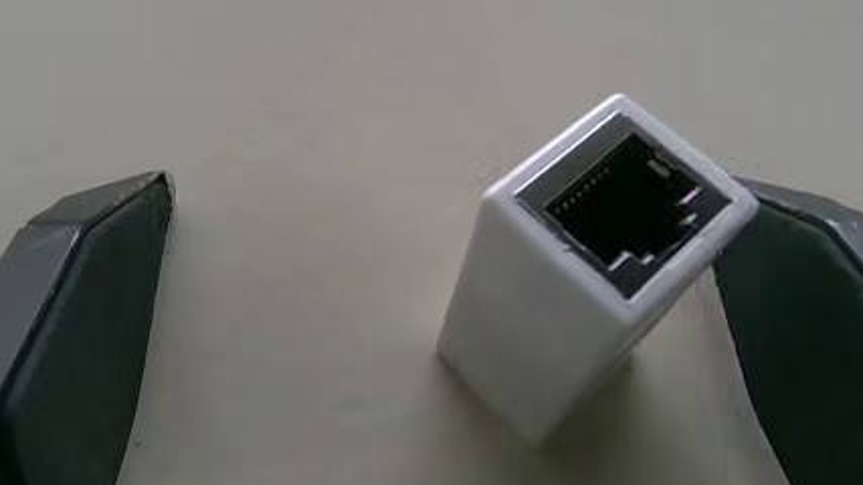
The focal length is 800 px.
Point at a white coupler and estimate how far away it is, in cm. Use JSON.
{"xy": [583, 259], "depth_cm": 7.4}
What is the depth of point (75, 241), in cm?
7.4
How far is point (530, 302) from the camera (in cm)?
8.0
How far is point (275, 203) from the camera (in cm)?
10.7
